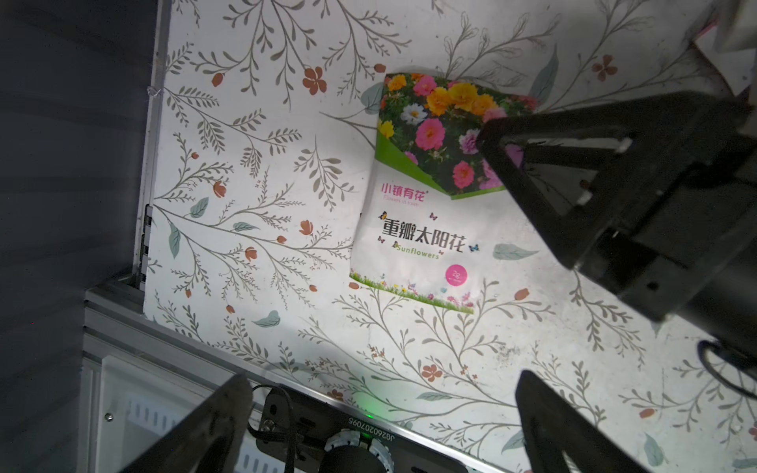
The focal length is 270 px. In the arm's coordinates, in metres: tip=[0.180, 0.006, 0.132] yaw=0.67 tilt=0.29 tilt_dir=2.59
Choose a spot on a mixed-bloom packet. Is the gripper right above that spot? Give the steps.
Mixed-bloom packet: at (427, 247)
Going straight down, the gripper lands at: (393, 271)
Gap right in the image ~ 0.025 m
Gap up in the image ~ 0.021 m
Image right, in the arm's axes = (cos(yaw), sin(yaw)) = (cos(0.67), sin(0.67)) = (0.784, 0.621)
Image up, in the arm's axes = (-sin(yaw), cos(yaw)) = (-0.621, 0.784)
Move = gap right * image right + gap up * image up = 0.025 * (0.784, 0.621) + 0.021 * (-0.621, 0.784) = (0.007, 0.032) m
New position = tip + move = (0.180, 0.006) + (0.007, 0.032) = (0.187, 0.038) m
Length of the move = sqrt(0.007**2 + 0.032**2) = 0.033 m
Lined up (within 0.02 m)? 0.033 >= 0.02, so no
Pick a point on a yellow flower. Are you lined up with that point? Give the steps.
Yellow flower: at (463, 92)
Going straight down, the gripper lands at: (393, 271)
Gap right in the image ~ 0.046 m
Gap up in the image ~ 0.123 m
Image right, in the arm's axes = (cos(yaw), sin(yaw)) = (cos(0.67), sin(0.67)) = (0.784, 0.621)
Image up, in the arm's axes = (-sin(yaw), cos(yaw)) = (-0.621, 0.784)
Move = gap right * image right + gap up * image up = 0.046 * (0.784, 0.621) + 0.123 * (-0.621, 0.784) = (-0.040, 0.125) m
New position = tip + move = (0.180, 0.006) + (-0.040, 0.125) = (0.140, 0.131) m
Length of the move = sqrt((-0.040)**2 + 0.125**2) = 0.131 m
Lined up (within 0.02 m)? 0.131 >= 0.02, so no
